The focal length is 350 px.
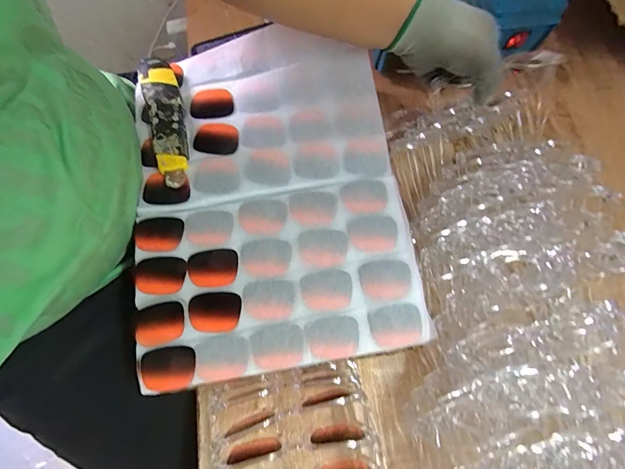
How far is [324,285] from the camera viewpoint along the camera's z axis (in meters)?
0.328

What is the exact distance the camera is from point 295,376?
354 millimetres

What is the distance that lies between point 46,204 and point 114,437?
26.9 centimetres

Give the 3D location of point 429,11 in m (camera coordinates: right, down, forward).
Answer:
(0.106, -0.202, 0.317)

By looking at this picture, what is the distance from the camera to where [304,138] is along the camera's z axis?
38.2 centimetres

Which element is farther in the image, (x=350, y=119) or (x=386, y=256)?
(x=350, y=119)

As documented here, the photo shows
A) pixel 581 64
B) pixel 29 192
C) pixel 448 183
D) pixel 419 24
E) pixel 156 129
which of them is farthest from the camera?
pixel 581 64

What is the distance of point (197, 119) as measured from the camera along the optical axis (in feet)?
1.261

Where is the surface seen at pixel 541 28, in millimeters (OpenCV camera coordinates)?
(297, -268, 458)

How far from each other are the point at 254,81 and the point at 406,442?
42.7 cm

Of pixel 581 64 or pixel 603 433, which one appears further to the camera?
pixel 581 64

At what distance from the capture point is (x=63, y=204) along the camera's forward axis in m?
0.270

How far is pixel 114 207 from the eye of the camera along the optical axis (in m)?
0.309

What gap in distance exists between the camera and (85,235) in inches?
11.16

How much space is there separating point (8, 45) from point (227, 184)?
0.637ft

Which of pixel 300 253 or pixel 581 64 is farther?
pixel 581 64

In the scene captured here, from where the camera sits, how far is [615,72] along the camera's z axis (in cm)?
52.7

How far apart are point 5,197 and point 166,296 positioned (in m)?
0.143

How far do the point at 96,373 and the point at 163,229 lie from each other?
180 millimetres

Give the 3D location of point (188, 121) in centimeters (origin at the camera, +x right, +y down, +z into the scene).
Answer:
(-13.9, -12.7, 38.6)

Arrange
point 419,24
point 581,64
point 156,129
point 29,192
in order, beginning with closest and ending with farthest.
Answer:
point 29,192 < point 419,24 < point 156,129 < point 581,64

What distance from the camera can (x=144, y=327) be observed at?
31.4 cm

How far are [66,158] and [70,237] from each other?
64 millimetres
